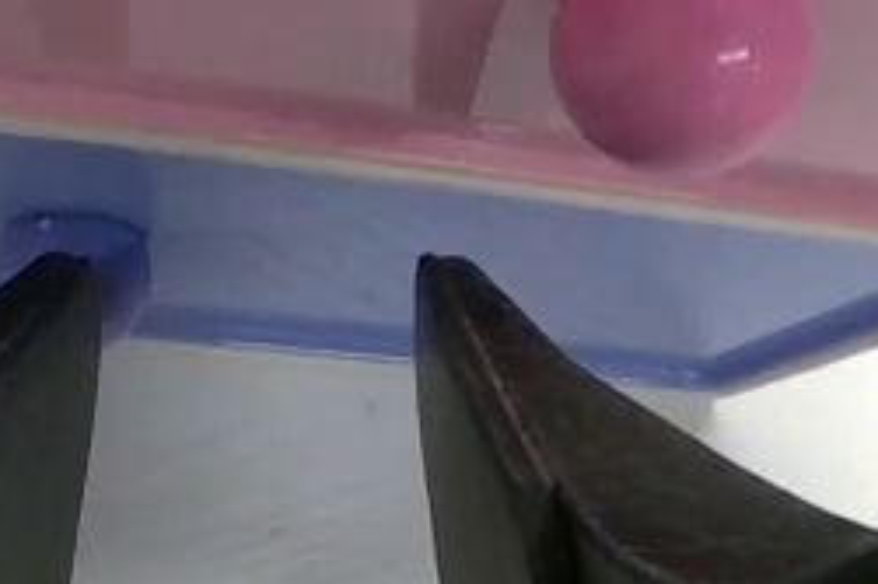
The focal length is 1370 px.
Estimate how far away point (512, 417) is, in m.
0.094
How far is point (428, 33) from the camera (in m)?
0.110
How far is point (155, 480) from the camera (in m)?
0.186
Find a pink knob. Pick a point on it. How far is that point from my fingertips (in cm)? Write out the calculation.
Where the fingertips would meet: pixel (252, 281), depth ≈ 14.9 cm
Pink knob: pixel (683, 40), depth ≈ 9.5 cm
Ahead = object depth - fingertip depth = 9.5 - 14.9 = -5.4 cm
Right of the fingertips ≈ 3.2 cm
Down from the fingertips ≈ -2.3 cm
Total distance = sqrt(ahead^2 + right^2 + down^2) = sqrt((-5.4)^2 + 3.2^2 + (-2.3)^2) = 6.7 cm
